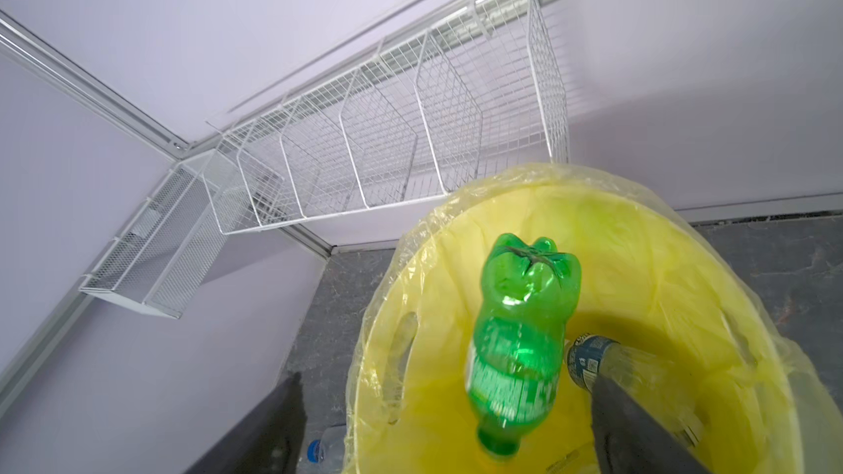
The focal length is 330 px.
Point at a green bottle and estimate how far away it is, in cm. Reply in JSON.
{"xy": [518, 347], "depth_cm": 19.5}
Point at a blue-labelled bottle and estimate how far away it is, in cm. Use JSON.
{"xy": [608, 362], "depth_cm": 35.2}
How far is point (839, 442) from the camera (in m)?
0.127
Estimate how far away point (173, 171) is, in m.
0.677
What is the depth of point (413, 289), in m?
0.308
